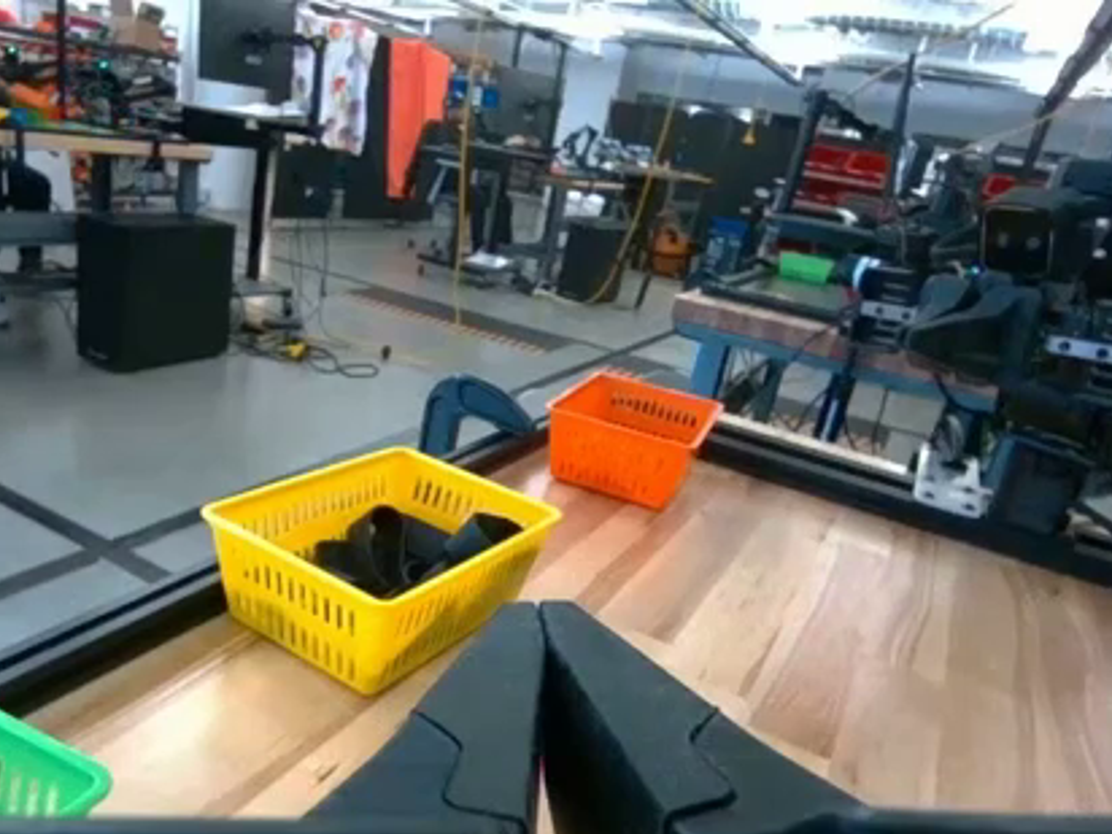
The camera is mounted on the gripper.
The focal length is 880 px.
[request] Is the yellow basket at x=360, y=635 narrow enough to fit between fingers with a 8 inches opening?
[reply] yes
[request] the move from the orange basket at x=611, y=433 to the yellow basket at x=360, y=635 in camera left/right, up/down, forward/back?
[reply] left: 5.8 inches / down: 4.0 inches / back: 10.4 inches
